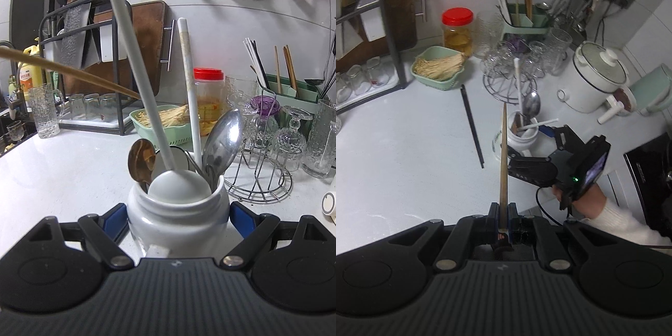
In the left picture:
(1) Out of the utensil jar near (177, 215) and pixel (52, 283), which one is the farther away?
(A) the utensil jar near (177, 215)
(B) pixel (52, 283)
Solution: A
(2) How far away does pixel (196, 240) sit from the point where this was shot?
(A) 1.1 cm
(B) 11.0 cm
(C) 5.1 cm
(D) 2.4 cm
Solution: B
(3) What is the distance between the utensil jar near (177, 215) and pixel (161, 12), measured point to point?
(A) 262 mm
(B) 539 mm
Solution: B
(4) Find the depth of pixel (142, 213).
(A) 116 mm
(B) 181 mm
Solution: A
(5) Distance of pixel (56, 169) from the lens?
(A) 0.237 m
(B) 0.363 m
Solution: B
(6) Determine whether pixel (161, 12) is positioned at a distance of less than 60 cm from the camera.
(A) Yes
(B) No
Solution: A
